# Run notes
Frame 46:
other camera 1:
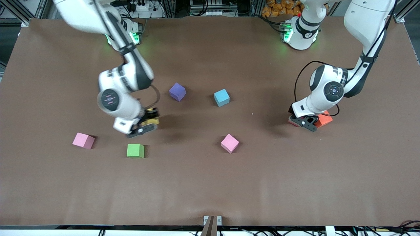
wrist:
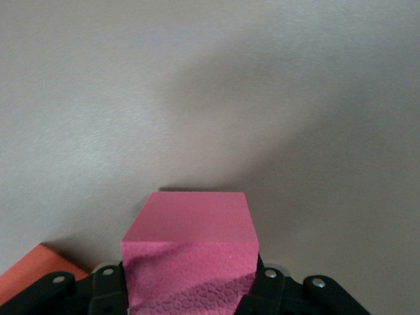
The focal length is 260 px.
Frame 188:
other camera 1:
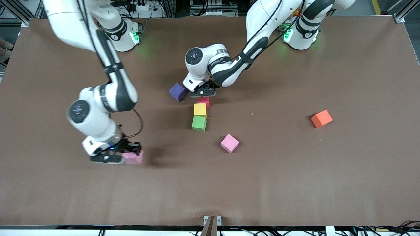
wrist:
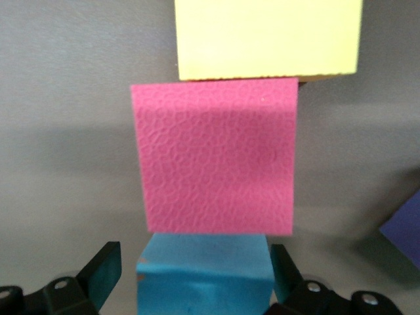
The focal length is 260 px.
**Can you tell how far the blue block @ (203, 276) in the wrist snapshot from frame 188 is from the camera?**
10.9 cm

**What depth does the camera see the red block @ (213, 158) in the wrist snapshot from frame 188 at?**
9.4 cm

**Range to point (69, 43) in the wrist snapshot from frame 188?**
14.8 cm

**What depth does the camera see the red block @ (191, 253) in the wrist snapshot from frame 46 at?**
11.3 cm

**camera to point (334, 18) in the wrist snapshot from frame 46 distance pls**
15.2 cm

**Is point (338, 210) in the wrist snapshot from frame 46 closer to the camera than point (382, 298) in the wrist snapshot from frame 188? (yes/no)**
no

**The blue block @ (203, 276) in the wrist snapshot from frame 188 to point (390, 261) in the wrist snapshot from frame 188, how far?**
12.9 cm

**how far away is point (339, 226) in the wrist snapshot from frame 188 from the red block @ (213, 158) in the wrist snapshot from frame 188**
11.1 cm

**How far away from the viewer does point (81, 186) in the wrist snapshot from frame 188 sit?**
16.9 cm

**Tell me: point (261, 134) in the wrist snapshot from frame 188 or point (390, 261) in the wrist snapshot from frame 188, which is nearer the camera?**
point (261, 134) in the wrist snapshot from frame 188

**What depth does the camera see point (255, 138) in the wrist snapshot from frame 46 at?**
16.6 cm

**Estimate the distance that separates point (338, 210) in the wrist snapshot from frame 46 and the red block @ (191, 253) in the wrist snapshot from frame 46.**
11.8 cm

